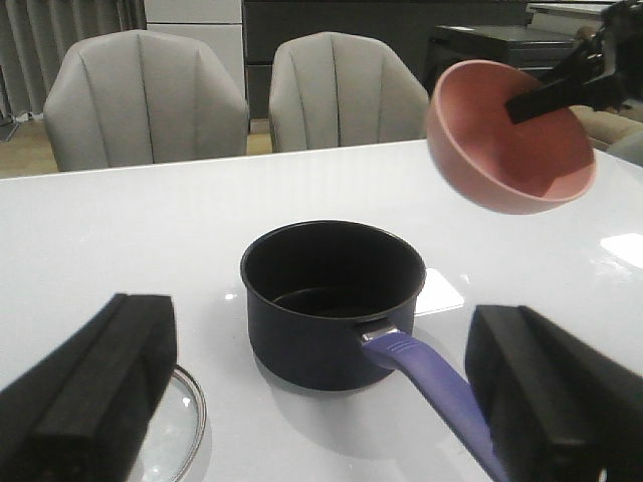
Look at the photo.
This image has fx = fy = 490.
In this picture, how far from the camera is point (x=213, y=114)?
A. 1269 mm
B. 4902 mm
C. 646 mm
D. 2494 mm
A
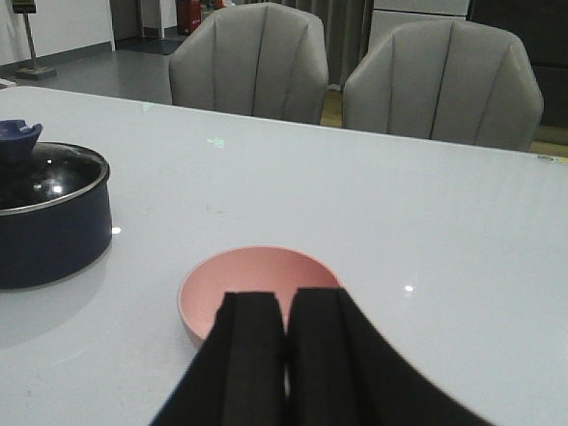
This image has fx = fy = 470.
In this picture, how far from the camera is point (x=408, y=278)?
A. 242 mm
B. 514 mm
B
